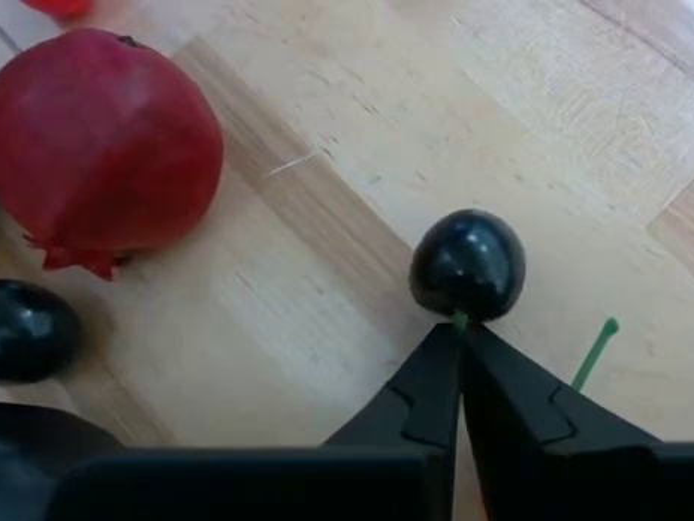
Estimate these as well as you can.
The real-world width of the small glossy black cherry at x=467, y=262 is close to 2.4 centimeters.
The distance of the matte red pomegranate at x=96, y=142 from the small glossy black cherry at x=467, y=262 is about 7.6 centimeters.
Looking through the camera, the small glossy black cherry at x=467, y=262 is about 10.1 centimeters away.
